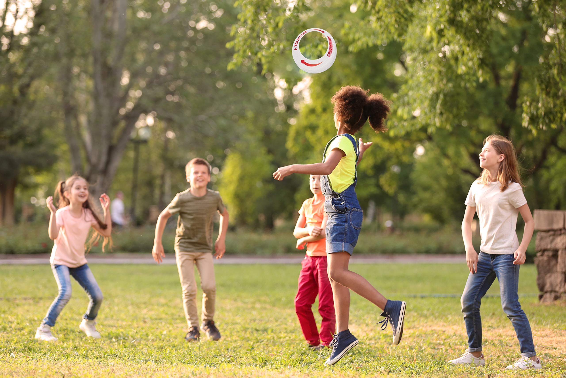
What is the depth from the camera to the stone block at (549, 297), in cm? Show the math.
Opposite edges: (538, 298), (560, 295)
Physical size parallel to the image plane ≈ 34.1 cm
Apparent size = sqrt((560 - 538)^2 + (298 - 295)^2) = 22 px
Focal length ≈ 1110 px
Depth = focal length * physical size / apparent size = 1110 * 34.1 / 22 = 1720.5 cm
